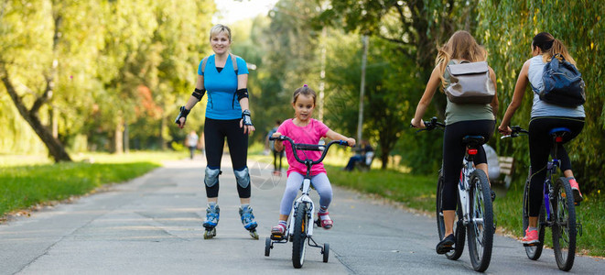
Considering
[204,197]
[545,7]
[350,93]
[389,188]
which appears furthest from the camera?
[350,93]

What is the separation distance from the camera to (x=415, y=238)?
16391 millimetres

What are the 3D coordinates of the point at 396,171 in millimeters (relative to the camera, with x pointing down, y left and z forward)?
(1256, -3448, 54750)

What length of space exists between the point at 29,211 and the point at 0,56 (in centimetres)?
2132

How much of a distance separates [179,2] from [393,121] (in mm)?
9308

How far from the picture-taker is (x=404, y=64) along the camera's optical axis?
137ft

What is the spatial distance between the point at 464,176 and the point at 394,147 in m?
45.8

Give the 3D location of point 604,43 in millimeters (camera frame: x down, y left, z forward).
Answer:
(-1100, -3541, 17547)

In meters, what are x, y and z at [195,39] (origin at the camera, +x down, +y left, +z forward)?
(-4.25, 4.66, 65.19)

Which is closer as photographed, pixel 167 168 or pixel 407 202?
pixel 407 202

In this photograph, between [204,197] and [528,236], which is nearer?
[528,236]

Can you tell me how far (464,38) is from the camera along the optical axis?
38.1 ft

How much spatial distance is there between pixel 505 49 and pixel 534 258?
792 cm

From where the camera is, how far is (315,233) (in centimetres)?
1611

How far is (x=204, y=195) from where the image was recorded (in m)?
27.7

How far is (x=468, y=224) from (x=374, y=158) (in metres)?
45.2

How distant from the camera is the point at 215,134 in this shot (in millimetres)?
14258

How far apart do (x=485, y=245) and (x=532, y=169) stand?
1.95 meters

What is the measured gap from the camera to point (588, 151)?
20.7 meters

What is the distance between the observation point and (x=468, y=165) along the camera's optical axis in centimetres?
1186

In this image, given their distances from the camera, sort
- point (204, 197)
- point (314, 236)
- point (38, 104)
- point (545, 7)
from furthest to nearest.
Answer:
point (38, 104), point (204, 197), point (545, 7), point (314, 236)

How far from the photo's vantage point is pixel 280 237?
1162 cm

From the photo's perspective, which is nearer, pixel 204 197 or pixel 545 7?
pixel 545 7
